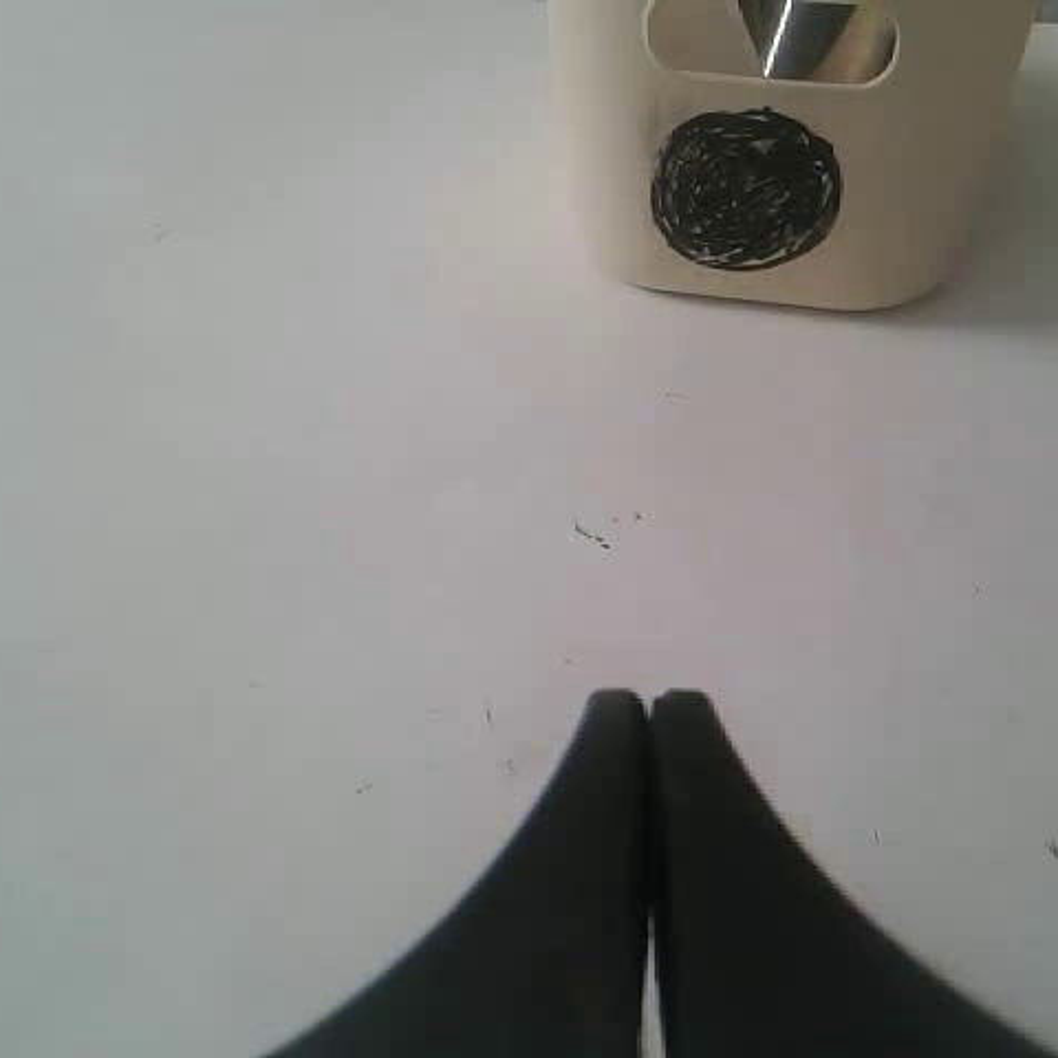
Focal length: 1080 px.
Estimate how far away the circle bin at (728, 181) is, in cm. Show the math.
Physical span ~ 14.9 cm
Edge pixels: (569, 155), (988, 155)
Span in pixels = 988 - 569 = 419 px
Depth = focal length * physical span / span in pixels = 1080 * 14.9 / 419 = 38.4 cm
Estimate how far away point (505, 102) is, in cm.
56.9
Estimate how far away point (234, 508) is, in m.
0.340
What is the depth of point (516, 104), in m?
0.567
